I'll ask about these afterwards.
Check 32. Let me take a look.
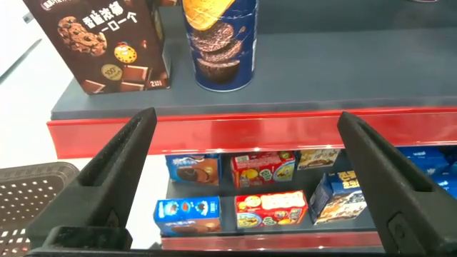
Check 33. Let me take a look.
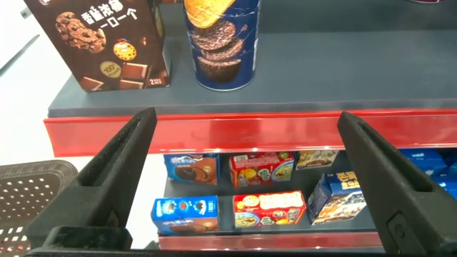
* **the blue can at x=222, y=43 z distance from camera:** 16.8 cm.
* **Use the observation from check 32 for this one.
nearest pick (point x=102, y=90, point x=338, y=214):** Point x=102, y=90.
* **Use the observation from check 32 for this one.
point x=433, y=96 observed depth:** 19.6 cm.
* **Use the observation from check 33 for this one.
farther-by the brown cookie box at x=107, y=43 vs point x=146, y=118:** 5.6 cm.
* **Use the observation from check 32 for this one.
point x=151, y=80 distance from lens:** 20.1 cm.
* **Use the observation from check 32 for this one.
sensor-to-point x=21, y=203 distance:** 23.8 cm.
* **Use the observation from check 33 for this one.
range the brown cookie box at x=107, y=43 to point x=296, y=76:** 16.0 cm.
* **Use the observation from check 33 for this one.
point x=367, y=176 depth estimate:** 9.8 cm.
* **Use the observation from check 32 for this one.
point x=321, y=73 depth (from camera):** 21.9 cm.
